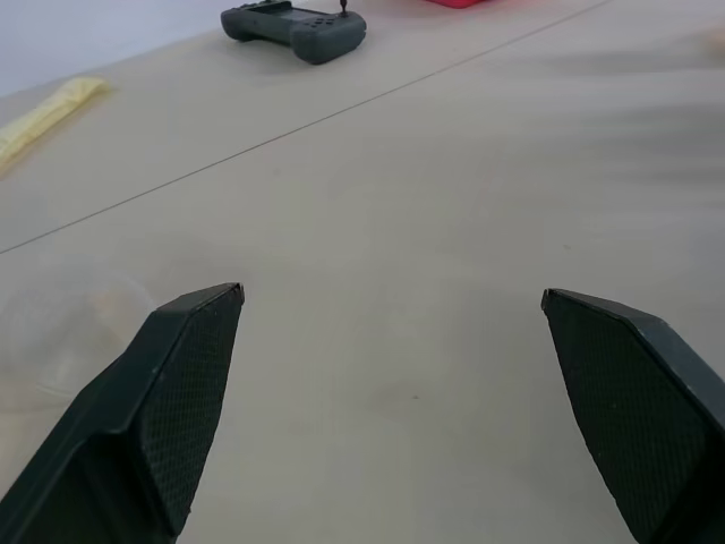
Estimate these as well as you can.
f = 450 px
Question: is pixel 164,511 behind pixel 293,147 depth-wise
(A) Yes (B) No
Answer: (B)

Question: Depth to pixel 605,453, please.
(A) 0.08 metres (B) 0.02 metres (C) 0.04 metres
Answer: (A)

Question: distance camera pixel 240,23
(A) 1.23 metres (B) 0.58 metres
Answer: (B)

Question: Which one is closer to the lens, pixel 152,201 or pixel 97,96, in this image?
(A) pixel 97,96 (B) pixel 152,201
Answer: (B)

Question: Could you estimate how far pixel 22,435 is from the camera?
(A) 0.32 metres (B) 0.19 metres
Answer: (B)

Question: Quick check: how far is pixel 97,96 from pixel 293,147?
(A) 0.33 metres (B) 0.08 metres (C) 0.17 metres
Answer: (A)

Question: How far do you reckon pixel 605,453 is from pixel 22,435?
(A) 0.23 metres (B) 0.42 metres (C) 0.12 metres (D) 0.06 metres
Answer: (A)

